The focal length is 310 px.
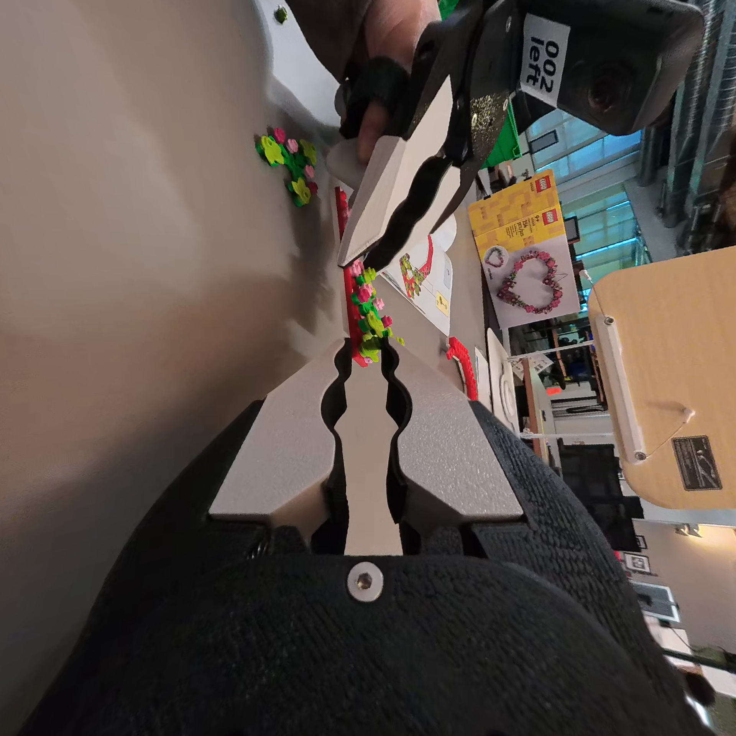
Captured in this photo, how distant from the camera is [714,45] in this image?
384.6 cm

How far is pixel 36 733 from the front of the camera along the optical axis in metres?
0.04

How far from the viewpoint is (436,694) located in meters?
0.04

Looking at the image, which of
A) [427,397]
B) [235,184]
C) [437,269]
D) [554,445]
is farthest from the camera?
[554,445]

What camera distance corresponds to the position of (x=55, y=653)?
0.08 metres

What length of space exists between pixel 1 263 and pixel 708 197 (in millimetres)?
7801

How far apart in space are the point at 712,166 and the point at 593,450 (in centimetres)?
528.5

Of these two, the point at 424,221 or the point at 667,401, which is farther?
the point at 667,401

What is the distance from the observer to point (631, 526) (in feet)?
8.38

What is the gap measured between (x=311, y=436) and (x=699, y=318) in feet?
1.94

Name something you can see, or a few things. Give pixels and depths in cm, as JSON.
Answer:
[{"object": "yellow box", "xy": [518, 215], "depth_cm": 53.9}]

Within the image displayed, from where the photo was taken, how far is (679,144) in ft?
15.99

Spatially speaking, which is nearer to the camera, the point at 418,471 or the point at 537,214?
the point at 418,471

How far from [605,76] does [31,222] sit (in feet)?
0.81

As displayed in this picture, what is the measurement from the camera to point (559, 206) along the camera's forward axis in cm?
50.9

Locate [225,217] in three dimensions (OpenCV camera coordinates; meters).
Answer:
(-0.070, -0.073, 0.150)

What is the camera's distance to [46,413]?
9.0 centimetres

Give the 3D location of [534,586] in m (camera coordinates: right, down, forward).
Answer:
(0.027, 0.035, 0.050)
